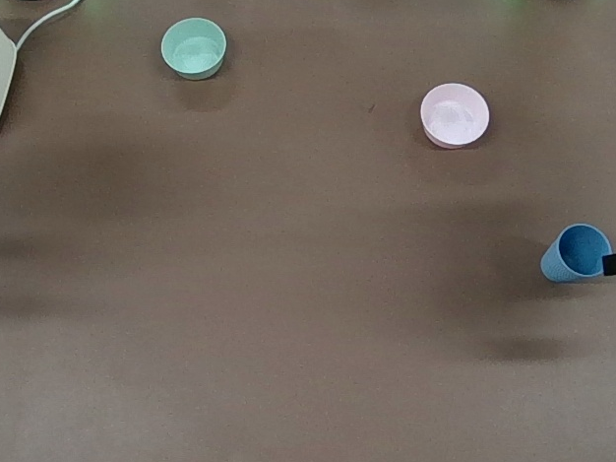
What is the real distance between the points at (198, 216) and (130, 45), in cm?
37.7
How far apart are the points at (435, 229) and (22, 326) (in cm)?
70.9
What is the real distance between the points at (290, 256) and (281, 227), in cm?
5.5
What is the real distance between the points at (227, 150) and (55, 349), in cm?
44.4
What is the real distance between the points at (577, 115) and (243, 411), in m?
0.787
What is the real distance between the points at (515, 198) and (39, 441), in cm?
87.3
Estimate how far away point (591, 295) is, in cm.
106.7
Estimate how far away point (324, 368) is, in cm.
103.4
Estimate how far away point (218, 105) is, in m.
1.210
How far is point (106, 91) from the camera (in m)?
1.225
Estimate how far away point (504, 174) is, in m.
1.146
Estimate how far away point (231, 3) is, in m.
1.281
